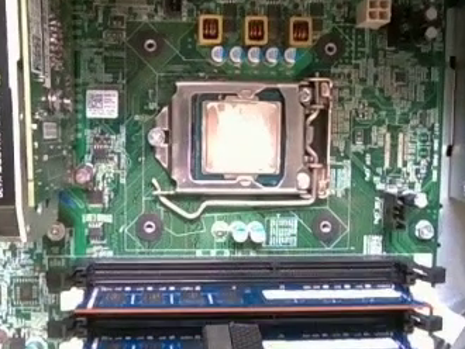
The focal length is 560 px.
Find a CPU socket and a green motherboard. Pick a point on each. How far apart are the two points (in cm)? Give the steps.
CPU socket: pixel (247, 140), depth ≈ 22.9 cm
Green motherboard: pixel (241, 102), depth ≈ 22.8 cm
Gap in the image plane ≈ 1.6 cm
Depth gap = 22.9 − 22.8 = 0.1 cm
Total distance = √(gap in the image plane² + depth gap²) = √(1.6² + 0.1²) = 1.6 cm
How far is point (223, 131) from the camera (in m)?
0.23
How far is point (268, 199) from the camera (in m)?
0.23
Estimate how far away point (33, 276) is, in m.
0.23
